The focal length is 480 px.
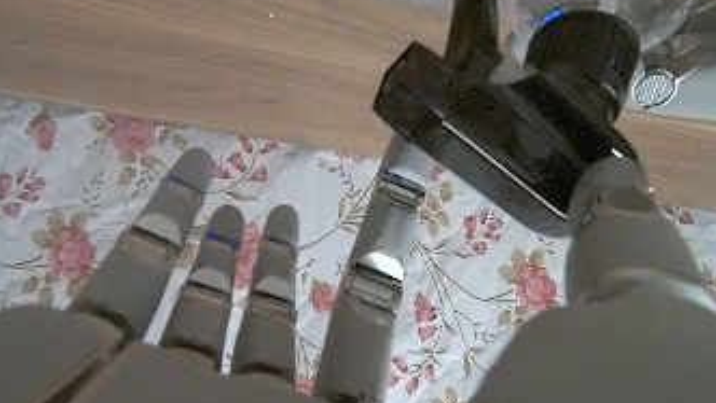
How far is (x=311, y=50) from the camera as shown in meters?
0.452

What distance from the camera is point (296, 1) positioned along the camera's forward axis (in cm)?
40.1

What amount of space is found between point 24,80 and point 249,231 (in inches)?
11.49

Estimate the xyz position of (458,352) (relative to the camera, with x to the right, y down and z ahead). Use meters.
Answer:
(0.122, 0.176, 0.594)

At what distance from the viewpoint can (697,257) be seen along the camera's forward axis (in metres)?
0.693

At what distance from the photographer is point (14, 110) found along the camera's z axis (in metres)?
0.564

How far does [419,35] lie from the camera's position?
43.0 centimetres

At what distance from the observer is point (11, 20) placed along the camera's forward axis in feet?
1.431

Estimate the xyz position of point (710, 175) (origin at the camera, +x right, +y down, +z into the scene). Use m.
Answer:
(0.413, -0.022, 0.621)

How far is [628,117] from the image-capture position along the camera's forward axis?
524 mm

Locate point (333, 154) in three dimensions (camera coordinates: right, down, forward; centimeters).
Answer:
(-3.5, -5.3, 63.0)

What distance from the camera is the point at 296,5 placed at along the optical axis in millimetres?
405

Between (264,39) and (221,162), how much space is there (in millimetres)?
199

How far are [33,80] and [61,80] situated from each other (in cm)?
3.5

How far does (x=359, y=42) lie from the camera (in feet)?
1.449

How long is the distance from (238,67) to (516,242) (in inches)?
15.90

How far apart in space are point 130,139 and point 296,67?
256 millimetres
